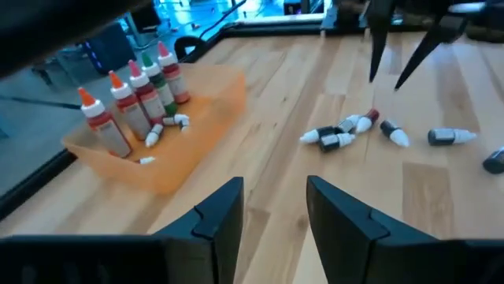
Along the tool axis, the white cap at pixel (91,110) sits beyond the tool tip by 254 mm.
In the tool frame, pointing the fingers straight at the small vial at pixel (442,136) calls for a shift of 221 mm right and 42 mm down.
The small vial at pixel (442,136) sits 311 mm from the camera.
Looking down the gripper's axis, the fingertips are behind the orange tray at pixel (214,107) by 278 mm.
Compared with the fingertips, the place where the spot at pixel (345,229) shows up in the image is lower.
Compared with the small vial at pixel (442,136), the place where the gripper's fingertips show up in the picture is lower.
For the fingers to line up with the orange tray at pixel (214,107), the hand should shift 69 mm left.
